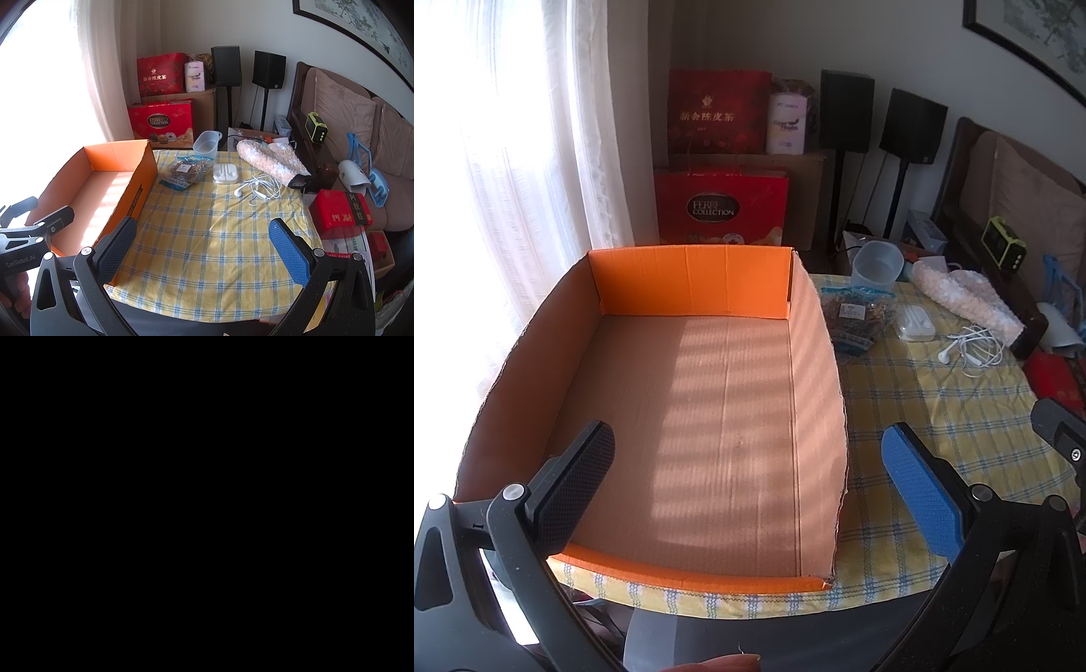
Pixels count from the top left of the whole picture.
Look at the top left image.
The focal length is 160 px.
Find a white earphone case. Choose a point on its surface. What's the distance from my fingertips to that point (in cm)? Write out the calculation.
Where the fingertips would meet: pixel (204, 215), depth ≈ 12.9 cm
White earphone case: pixel (225, 173), depth ≈ 37.0 cm
Forward = object depth - fingertip depth = 37.0 - 12.9 = 24.1 cm
Right of the fingertips ≈ 5.1 cm
Down from the fingertips ≈ -3.1 cm
Straight-line distance = sqrt(forward^2 + right^2 + down^2) = sqrt(24.1^2 + 5.1^2 + (-3.1)^2) = 24.8 cm
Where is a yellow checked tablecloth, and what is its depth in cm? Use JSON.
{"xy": [212, 232], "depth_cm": 26.9}
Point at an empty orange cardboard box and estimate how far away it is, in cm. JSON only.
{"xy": [103, 178], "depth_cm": 38.6}
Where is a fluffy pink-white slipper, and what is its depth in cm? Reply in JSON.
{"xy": [274, 160], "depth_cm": 32.5}
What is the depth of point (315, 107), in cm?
68.4
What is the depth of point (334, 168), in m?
0.400
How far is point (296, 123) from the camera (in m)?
0.735
